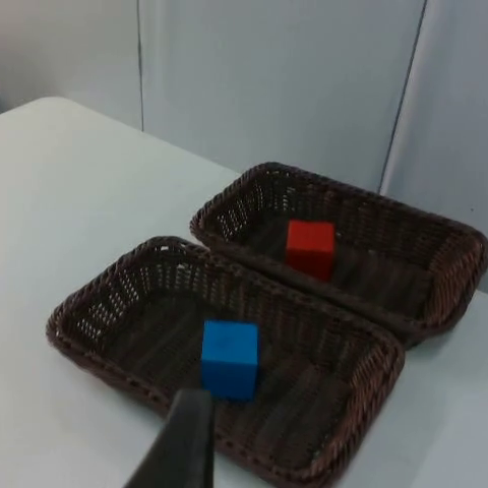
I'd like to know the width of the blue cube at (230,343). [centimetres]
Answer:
4.9
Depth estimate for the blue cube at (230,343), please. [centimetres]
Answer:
55.0
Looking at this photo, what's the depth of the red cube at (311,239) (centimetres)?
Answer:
66.4
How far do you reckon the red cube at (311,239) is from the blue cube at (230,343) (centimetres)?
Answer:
17.6
